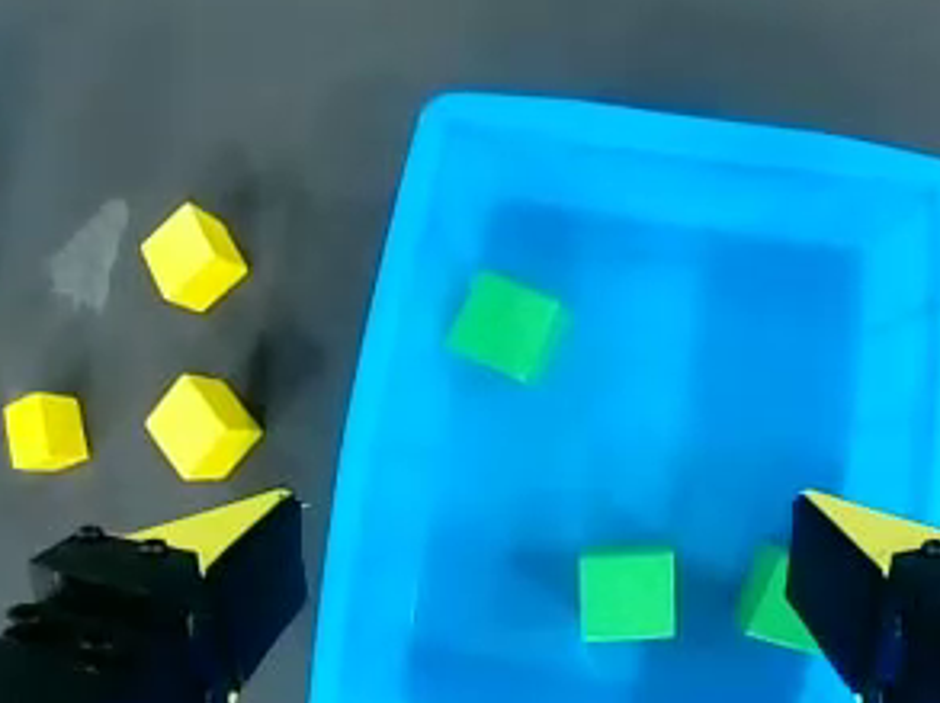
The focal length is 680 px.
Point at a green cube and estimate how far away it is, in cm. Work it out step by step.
Pixel: (508, 322)
Edges: (463, 308), (554, 347)
Size in pixels = √((554 − 463)² + (347 − 308)²) = 99 px
True size ≈ 3.3 cm
Distance = focal length × true size ÷ size in pixels = 680 × 3.3 ÷ 99 = 22.7 cm
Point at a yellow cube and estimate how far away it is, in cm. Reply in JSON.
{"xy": [197, 264], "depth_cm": 24.3}
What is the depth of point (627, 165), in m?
0.21
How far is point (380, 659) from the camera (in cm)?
19.7
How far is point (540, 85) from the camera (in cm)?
28.0
